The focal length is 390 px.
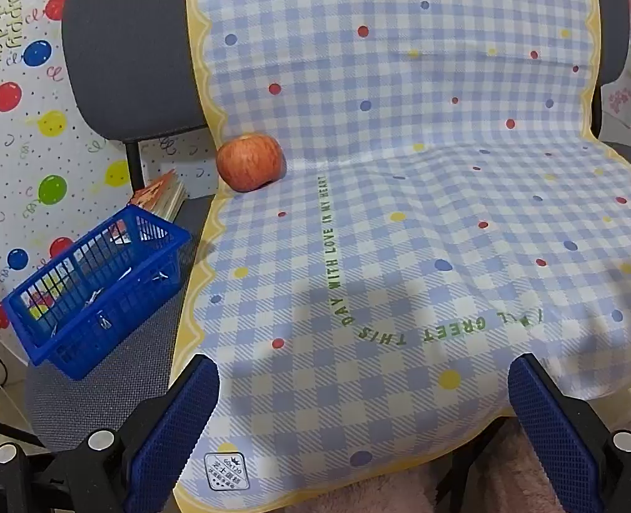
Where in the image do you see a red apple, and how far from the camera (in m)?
(249, 161), 0.438 m

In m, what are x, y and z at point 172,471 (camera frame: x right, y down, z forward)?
(-0.035, 0.050, 0.077)

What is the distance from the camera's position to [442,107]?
479 mm

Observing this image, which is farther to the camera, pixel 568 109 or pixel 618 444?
pixel 568 109

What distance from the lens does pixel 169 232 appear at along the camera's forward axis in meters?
0.33

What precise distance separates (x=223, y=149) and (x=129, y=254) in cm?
16.6

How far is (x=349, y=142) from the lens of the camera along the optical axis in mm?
491

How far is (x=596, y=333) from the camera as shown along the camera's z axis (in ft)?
0.78

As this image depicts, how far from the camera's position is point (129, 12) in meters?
0.37

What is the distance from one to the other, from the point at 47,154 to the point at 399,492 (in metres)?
0.62

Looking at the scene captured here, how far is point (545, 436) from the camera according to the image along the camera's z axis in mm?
75

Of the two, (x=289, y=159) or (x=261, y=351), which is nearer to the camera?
(x=261, y=351)

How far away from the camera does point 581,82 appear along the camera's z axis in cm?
44.4

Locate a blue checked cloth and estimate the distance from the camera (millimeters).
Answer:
(420, 141), 500 millimeters

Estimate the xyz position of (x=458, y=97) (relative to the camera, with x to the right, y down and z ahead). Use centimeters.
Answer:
(19.1, -22.0, 47.2)

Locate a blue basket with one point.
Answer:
(98, 288)

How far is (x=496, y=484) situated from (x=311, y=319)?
9.41 inches

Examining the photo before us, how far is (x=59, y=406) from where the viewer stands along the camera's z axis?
0.26 metres

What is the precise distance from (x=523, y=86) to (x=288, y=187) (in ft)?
1.20

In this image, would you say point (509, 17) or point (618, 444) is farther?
point (509, 17)
